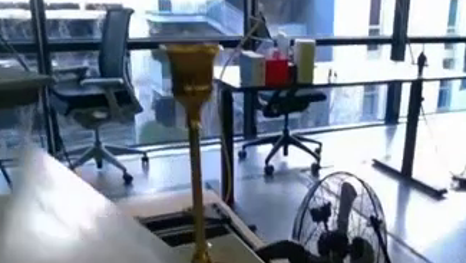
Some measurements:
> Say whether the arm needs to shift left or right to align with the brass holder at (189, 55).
left
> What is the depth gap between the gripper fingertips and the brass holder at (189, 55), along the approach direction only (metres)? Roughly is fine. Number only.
0.15
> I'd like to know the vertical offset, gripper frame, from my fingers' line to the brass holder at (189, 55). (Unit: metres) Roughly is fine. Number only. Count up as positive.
+0.02
